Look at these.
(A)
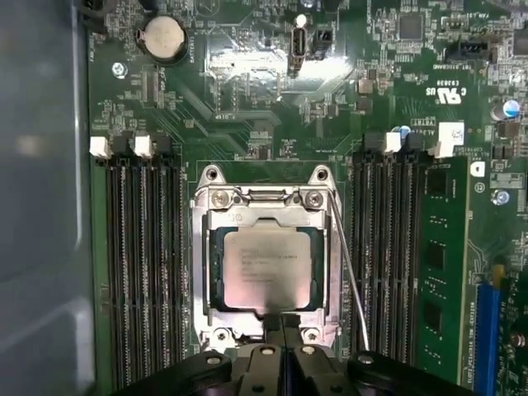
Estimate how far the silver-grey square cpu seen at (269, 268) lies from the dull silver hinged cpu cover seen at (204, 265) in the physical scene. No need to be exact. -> 34 mm
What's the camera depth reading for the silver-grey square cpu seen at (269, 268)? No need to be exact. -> 161 mm
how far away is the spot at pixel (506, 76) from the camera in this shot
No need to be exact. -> 164 mm
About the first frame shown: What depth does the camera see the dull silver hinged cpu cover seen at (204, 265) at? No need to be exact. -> 167 mm
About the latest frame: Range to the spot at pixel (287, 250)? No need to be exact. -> 161 mm
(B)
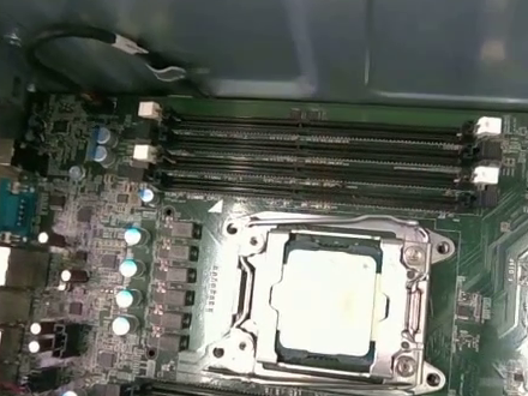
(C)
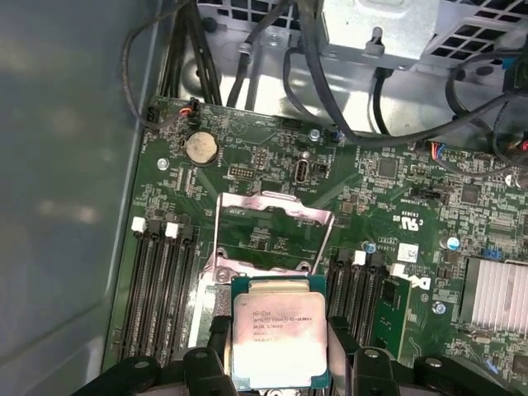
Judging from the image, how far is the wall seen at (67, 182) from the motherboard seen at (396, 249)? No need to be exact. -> 193 mm
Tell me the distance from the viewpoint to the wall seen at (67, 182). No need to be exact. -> 143 mm
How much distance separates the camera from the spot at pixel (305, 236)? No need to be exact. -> 214 mm
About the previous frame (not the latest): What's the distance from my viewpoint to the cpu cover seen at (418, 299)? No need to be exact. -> 193 mm
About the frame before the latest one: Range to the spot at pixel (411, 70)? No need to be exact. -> 188 mm
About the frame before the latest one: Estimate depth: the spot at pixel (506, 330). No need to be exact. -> 190 mm
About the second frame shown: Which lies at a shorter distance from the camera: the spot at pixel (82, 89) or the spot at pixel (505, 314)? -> The spot at pixel (505, 314)
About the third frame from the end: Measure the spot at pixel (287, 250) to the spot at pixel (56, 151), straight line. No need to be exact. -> 115 mm
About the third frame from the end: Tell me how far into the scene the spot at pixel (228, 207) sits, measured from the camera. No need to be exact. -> 161 mm
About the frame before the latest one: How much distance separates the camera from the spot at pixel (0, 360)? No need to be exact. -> 217 mm
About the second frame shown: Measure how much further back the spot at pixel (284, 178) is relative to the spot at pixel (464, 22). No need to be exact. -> 68 mm
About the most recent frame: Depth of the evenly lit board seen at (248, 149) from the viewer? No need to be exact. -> 215 mm
